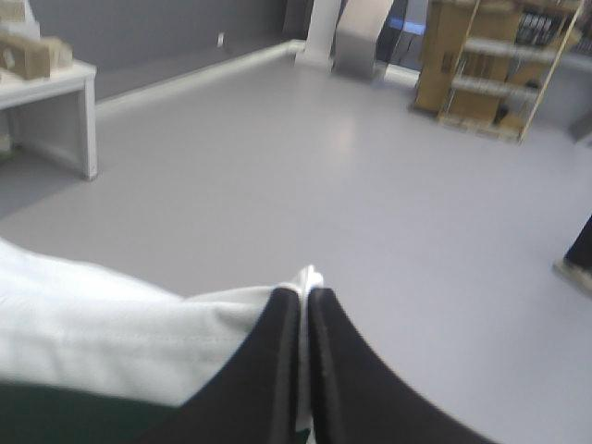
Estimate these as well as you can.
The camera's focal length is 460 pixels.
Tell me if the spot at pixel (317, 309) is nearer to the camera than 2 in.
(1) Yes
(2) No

2

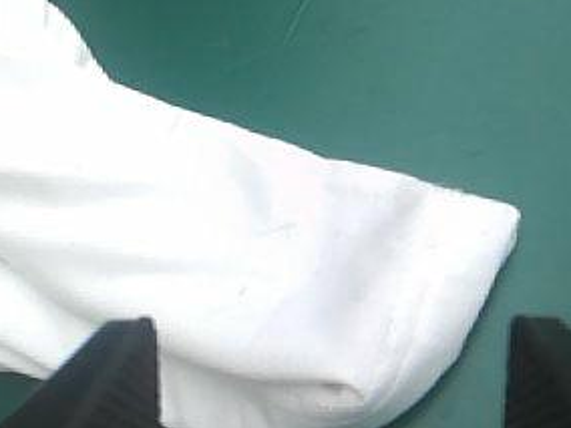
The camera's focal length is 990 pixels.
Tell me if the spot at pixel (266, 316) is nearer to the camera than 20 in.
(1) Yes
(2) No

1

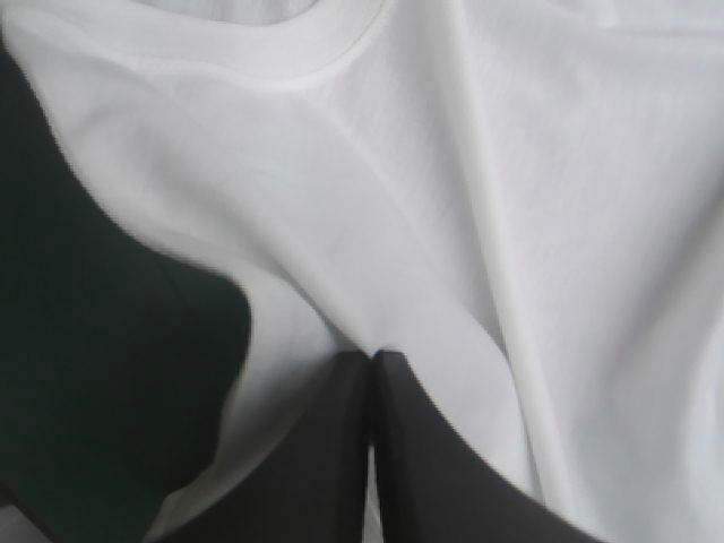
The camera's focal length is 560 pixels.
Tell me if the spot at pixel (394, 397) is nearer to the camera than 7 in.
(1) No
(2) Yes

2

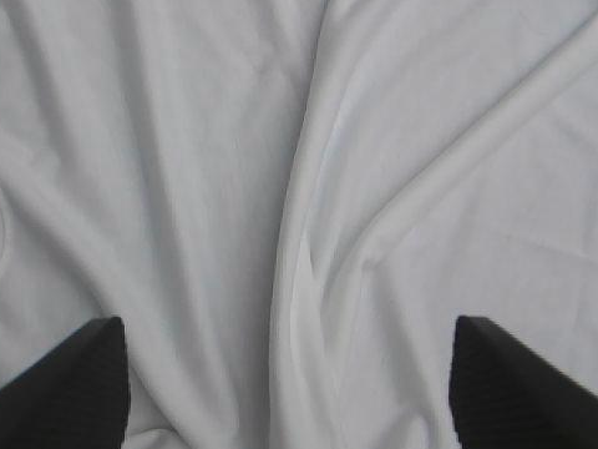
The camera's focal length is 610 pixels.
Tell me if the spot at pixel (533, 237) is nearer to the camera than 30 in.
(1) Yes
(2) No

1

